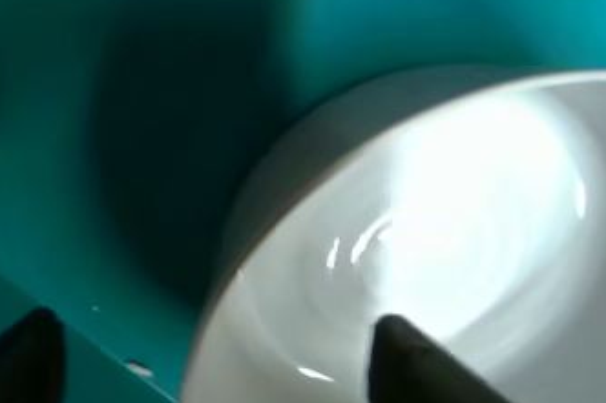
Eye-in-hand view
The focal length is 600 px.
The white bowl located at (559, 216), relative to the gripper: left side or right side? Answer in a sentence. -> To line up with the white bowl located at (559, 216), the gripper must shift right.
Looking down the gripper's axis, how far ahead of the tips is the white bowl located at (559, 216) in mm? Answer in a sentence. -> Moving straight along its axis, the tool tip reaches the level of the white bowl located at (559, 216) after 49 millimeters.
